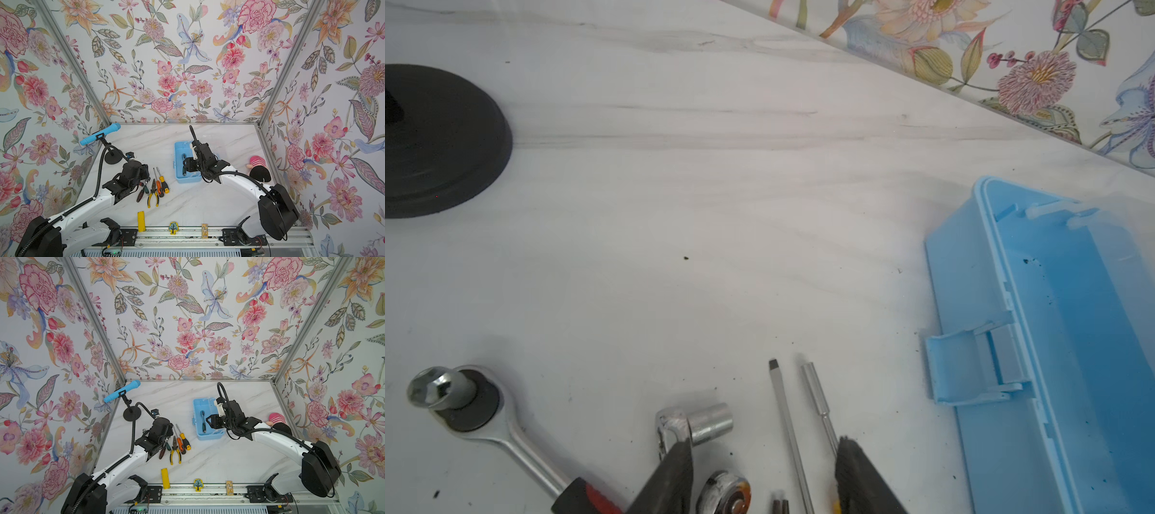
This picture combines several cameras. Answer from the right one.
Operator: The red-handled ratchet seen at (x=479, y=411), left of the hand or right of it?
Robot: Left!
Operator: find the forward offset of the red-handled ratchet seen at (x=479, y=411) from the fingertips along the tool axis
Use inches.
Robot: Estimated 2.3 inches.
